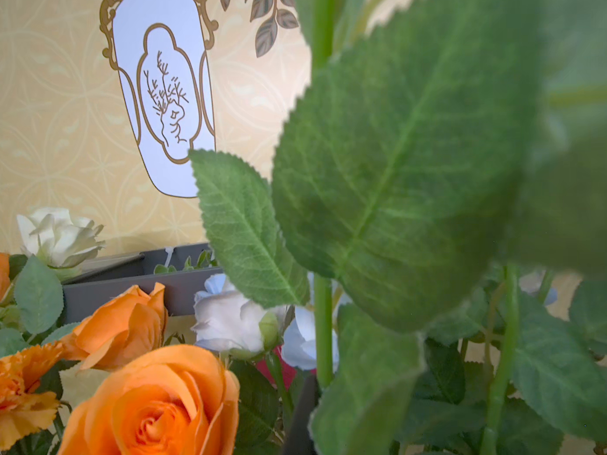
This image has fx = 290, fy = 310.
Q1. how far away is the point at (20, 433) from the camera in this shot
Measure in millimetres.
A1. Roughly 188 mm

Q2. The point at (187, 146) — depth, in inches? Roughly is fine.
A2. Roughly 16 in

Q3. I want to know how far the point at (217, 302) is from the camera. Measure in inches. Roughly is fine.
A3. Roughly 7 in

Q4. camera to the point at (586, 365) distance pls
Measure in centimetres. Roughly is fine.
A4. Roughly 11 cm

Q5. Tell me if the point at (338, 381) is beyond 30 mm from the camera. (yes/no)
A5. Yes

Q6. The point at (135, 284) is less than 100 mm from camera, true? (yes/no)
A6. No

